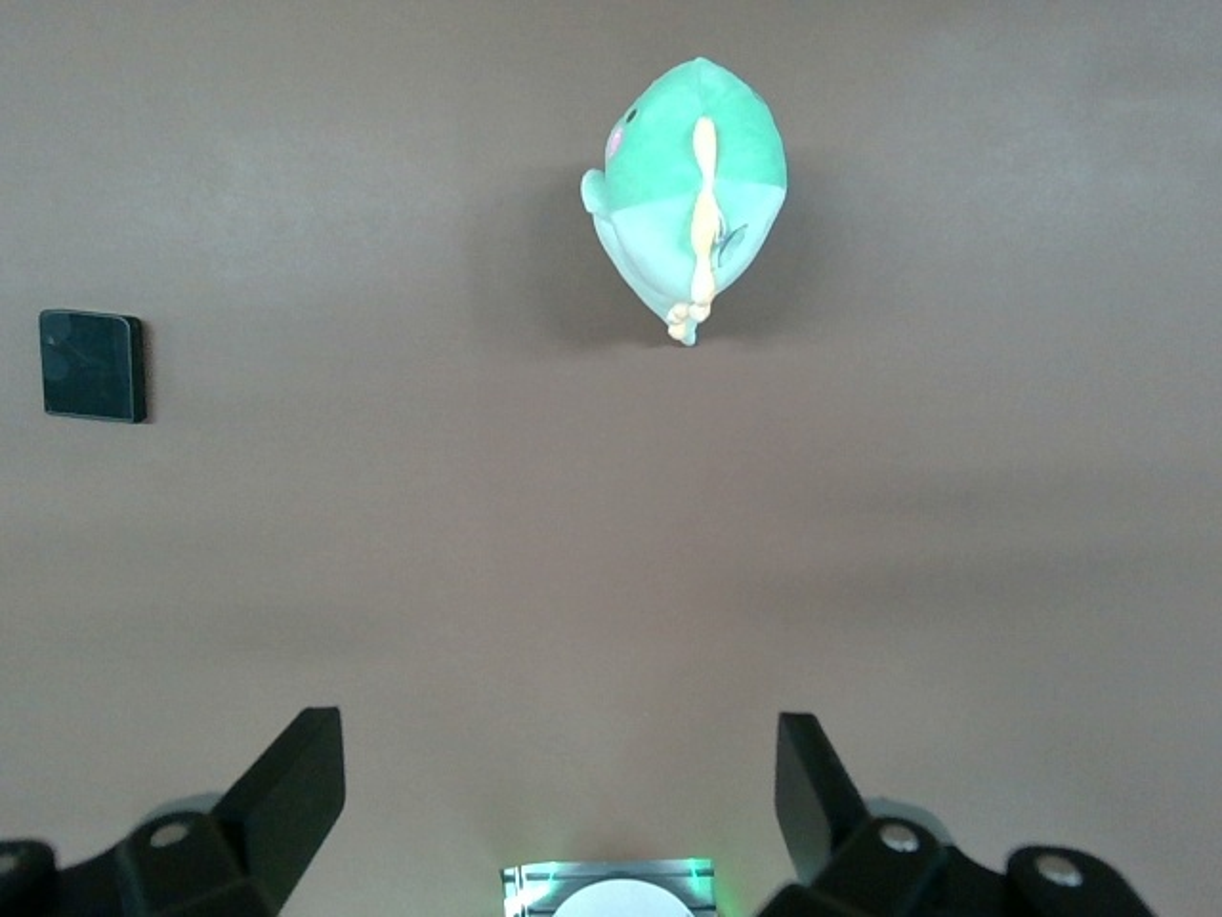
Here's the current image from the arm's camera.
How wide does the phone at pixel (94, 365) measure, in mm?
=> Roughly 78 millimeters
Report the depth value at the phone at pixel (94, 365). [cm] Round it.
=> Roughly 58 centimeters
